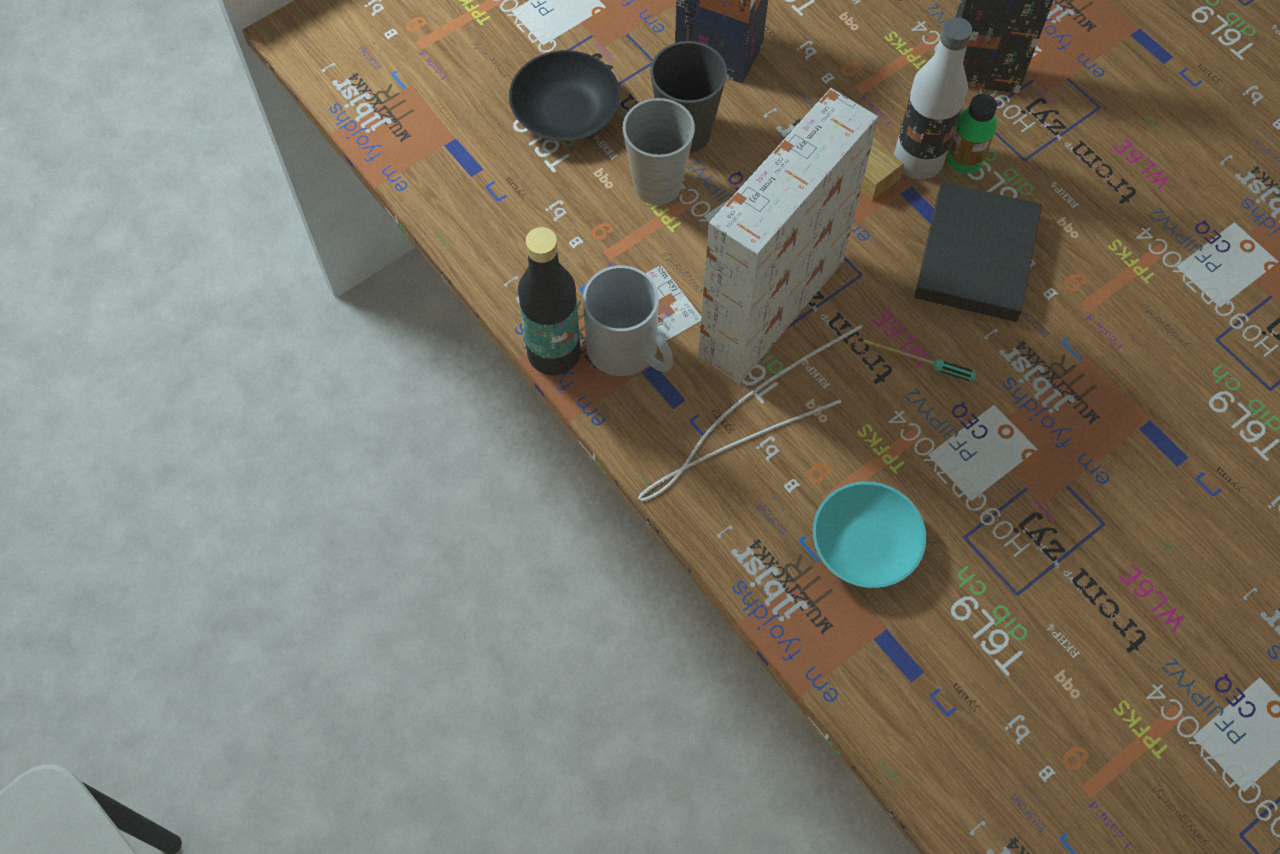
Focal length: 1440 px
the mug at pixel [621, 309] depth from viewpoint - 1.6 m.
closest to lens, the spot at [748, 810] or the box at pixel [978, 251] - The box at pixel [978, 251].
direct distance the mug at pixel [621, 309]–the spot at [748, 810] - 0.8 m.
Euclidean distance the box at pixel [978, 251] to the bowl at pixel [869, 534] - 0.4 m.
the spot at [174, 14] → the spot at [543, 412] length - 1.1 m.
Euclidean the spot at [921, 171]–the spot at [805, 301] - 0.2 m.
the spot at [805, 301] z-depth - 1.6 m.
